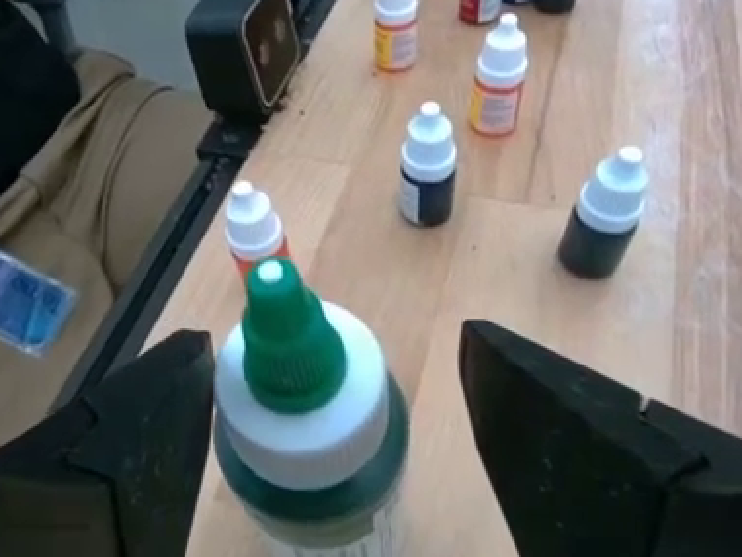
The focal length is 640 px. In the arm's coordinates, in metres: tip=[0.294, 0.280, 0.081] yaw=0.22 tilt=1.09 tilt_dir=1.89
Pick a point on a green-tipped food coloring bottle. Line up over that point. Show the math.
Green-tipped food coloring bottle: pixel (305, 419)
Spot straight below the gripper: (339, 343)
Gap right in the picture ≈ -0.005 m
Gap up in the picture ≈ -0.017 m
Picture right, in the arm's axes = (cos(yaw), sin(yaw)) = (cos(0.22), sin(0.22)) = (0.976, 0.218)
Picture up, in the arm's axes = (-sin(yaw), cos(yaw)) = (-0.218, 0.976)
Move = gap right * picture right + gap up * picture up = -0.005 * (0.976, 0.218) + (-0.017) * (-0.218, 0.976) = (-0.001, -0.018) m
Target = tip + move = (0.294, 0.280) + (-0.001, -0.018) = (0.293, 0.262) m
Length of the move = sqrt((-0.001)^2 + (-0.018)^2) = 0.018 m
Lined up already (within 0.02 m)? 0.018 < 0.02, so yes
